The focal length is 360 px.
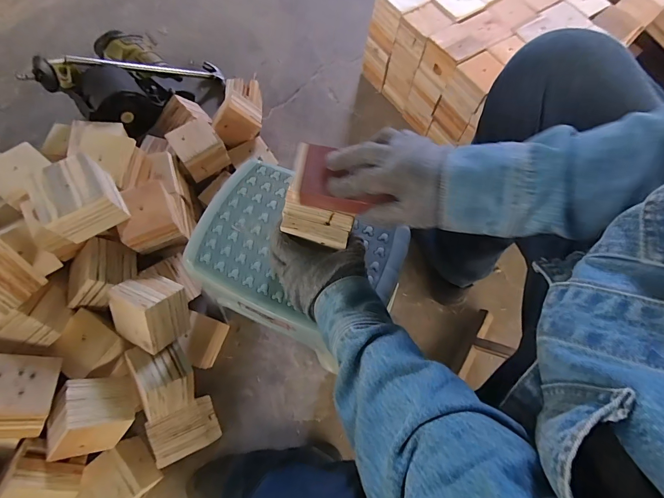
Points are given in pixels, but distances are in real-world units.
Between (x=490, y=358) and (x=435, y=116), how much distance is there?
59.3 centimetres

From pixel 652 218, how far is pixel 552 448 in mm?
155

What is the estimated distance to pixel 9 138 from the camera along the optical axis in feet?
3.17

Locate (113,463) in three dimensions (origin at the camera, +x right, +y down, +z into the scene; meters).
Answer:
(-0.382, 0.375, 0.625)

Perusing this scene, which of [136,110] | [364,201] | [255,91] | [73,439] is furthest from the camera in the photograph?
[255,91]

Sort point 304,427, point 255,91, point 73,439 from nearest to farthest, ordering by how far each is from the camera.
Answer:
1. point 73,439
2. point 304,427
3. point 255,91

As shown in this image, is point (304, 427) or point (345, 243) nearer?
point (345, 243)

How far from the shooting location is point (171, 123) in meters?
0.86

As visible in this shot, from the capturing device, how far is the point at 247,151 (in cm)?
86.2

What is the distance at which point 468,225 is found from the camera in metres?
0.38

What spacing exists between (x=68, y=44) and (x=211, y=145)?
30.53 inches

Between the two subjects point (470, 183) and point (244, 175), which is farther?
point (244, 175)

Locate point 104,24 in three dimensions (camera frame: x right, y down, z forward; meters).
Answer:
(-0.712, -0.703, 1.118)

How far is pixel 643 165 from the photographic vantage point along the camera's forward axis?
0.999 feet

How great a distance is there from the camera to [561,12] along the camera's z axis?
842mm

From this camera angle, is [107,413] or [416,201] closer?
[416,201]

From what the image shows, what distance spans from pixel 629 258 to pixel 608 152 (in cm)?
12.0

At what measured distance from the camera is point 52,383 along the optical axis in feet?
1.85

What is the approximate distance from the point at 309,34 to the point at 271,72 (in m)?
0.24

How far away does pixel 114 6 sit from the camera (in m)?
1.13

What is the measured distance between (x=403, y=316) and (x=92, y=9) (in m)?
1.32

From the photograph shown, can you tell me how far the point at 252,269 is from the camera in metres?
0.52

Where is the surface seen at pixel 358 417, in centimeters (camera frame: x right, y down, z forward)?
(2.3, 14.2, 30.1)
